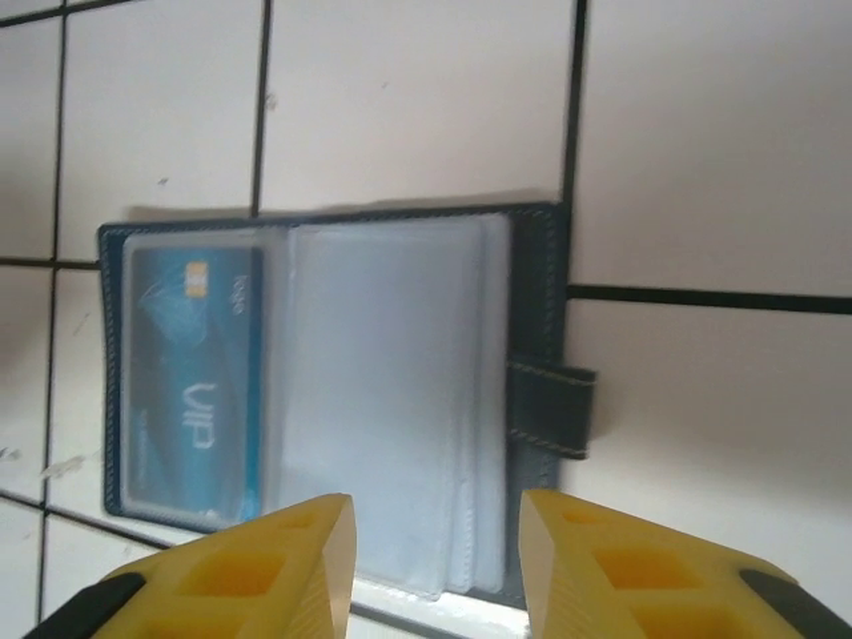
sideways move to the blue credit card at (193, 320) (cm)	8 to the left
tool tip to the wallet at (368, 356) along axis (cm)	7
fingertips to the blue credit card at (193, 320) along approach axis (cm)	8
